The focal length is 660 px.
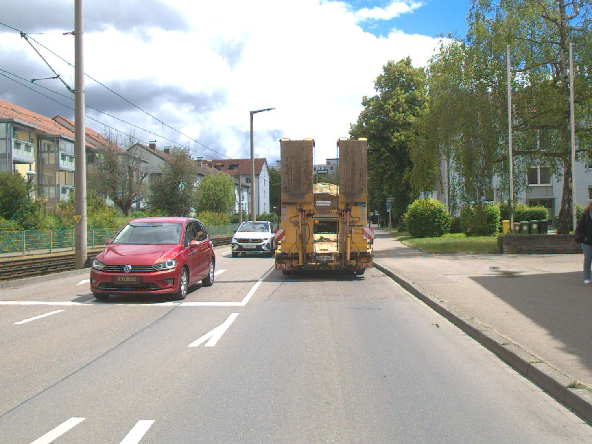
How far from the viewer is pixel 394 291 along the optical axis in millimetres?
14708

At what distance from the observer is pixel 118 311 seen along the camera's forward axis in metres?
11.8

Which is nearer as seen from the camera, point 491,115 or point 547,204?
point 491,115

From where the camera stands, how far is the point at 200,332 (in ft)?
31.1

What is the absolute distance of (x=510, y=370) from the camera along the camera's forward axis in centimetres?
702

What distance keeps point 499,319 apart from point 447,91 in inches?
862

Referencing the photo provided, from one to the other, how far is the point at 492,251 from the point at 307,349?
19845mm

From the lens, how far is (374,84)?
66123mm

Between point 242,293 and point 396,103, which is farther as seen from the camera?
point 396,103

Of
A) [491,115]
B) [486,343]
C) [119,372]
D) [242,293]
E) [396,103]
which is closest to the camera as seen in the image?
[119,372]

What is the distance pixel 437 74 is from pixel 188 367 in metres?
27.2

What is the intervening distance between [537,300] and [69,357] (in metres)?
7.76

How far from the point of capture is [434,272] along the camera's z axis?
18.0 metres

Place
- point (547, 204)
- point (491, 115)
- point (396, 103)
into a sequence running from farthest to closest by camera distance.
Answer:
point (396, 103) > point (547, 204) > point (491, 115)

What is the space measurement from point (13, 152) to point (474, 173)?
108 feet

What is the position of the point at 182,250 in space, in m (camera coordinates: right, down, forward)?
(-2.30, 0.56, 13.55)

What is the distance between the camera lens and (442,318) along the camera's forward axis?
10883 millimetres

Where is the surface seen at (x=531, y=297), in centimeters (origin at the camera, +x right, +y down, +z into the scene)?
(432, 132, 1183)

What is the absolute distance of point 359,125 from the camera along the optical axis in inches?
2614

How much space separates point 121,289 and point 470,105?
757 inches

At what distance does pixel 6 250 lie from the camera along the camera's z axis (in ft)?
111

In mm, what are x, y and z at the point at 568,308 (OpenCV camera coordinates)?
(4338, 1318, 10253)

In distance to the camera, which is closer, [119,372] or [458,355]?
[119,372]
